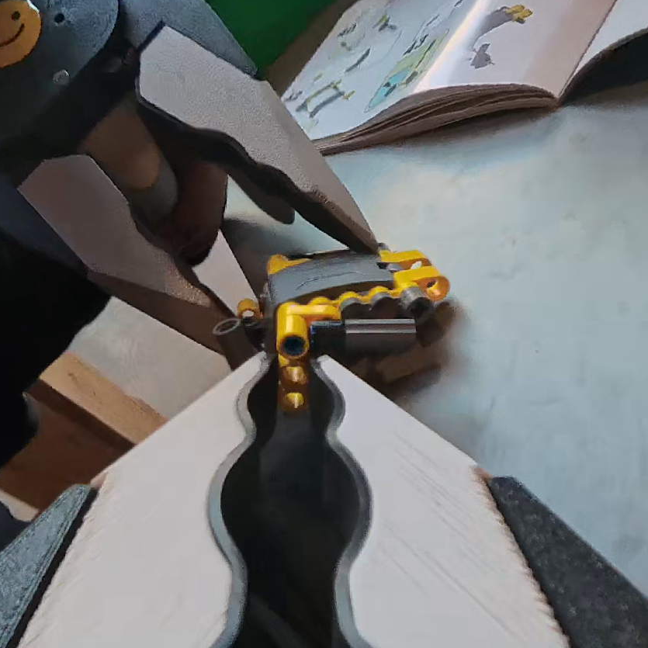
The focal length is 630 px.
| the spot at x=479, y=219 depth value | 19.9 centimeters. |
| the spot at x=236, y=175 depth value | 23.7 centimeters. |
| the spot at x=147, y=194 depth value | 25.3 centimeters. |
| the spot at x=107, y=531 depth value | 8.1 centimeters. |
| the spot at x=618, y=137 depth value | 18.7 centimeters. |
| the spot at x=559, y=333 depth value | 15.2 centimeters. |
